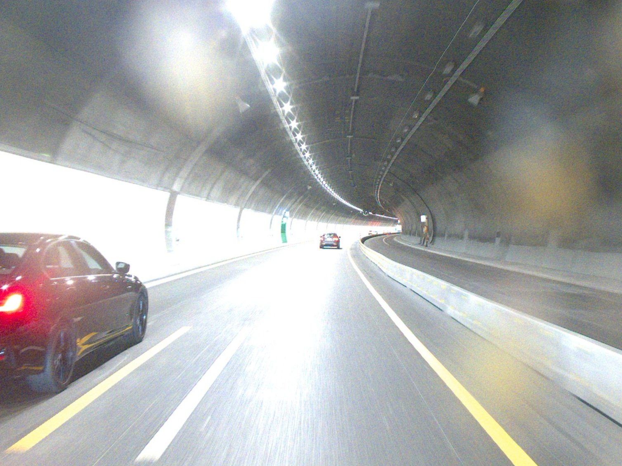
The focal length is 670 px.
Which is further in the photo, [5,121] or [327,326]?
[5,121]

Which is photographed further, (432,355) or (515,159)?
(515,159)

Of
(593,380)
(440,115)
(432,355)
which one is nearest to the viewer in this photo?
(593,380)

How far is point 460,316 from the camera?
11611 mm

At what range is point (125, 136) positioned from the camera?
20044 millimetres

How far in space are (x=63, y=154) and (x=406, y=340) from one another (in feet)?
36.2

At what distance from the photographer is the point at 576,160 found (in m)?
24.7

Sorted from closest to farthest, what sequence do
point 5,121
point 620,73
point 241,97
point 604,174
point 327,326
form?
point 327,326 < point 5,121 < point 620,73 < point 604,174 < point 241,97

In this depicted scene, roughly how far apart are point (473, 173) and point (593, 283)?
19714 millimetres

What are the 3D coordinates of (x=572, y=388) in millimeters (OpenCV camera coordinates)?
(2571, 1459, 6487)

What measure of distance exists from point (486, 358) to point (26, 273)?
5.34 meters

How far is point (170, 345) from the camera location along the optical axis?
8999 mm

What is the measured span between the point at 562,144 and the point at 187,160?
1503 cm

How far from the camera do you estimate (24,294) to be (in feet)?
18.7

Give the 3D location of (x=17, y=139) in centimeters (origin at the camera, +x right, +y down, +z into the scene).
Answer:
(-619, -189, 1427)

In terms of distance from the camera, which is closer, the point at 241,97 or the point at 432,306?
the point at 432,306

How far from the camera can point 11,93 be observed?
13.0 m

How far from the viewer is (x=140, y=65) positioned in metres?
17.4

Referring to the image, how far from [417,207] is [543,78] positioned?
2244 inches

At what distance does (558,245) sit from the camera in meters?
28.2

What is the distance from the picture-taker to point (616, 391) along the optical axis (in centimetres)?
556

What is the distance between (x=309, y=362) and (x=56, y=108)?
9.98 metres

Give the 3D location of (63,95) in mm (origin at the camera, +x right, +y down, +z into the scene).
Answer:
(-5491, -2922, 14946)
